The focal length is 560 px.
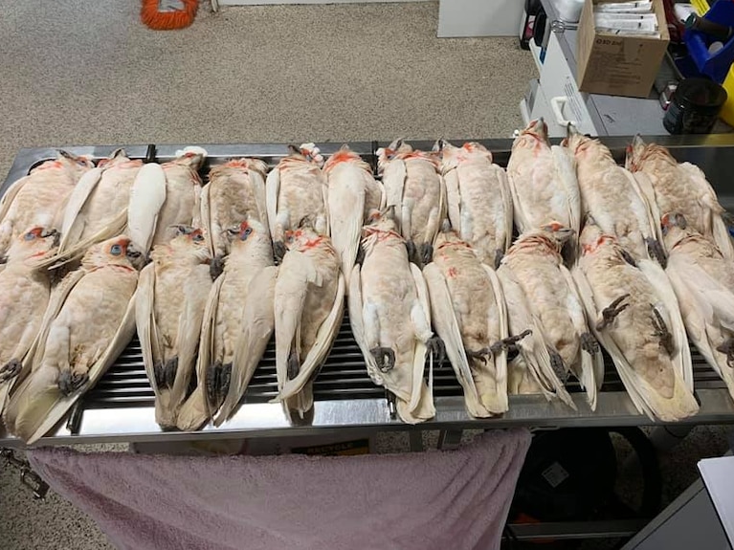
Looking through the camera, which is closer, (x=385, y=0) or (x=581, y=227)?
(x=581, y=227)

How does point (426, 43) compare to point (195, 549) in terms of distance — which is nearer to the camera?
point (195, 549)

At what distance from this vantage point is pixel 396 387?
1.01m

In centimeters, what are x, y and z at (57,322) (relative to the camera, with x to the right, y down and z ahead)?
(-57, 9, 104)

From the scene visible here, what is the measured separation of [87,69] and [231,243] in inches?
100

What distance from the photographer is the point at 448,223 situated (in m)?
1.25

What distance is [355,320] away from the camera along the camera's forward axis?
42.6 inches

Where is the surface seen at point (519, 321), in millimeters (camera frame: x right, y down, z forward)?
(293, 90, 1074)

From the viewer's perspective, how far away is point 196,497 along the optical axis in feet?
3.57

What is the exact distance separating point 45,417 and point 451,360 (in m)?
0.72

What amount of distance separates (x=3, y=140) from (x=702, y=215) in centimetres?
301

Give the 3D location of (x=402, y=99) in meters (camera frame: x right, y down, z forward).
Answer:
(0.19, -0.94, 2.97)

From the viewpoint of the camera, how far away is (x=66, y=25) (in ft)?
11.1

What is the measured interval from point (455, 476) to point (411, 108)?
2.23 meters

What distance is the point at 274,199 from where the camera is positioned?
125cm

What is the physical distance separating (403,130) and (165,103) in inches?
49.6

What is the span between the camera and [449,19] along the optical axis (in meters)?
3.24

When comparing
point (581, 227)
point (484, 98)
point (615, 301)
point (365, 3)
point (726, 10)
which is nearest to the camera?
point (615, 301)

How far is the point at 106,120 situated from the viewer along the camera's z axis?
9.40ft

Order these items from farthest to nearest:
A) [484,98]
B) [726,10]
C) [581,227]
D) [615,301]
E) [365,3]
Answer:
[365,3] > [484,98] > [726,10] > [581,227] > [615,301]

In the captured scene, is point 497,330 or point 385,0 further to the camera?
point 385,0

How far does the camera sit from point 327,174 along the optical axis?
132 centimetres

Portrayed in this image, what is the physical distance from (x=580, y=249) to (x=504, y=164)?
0.35 meters
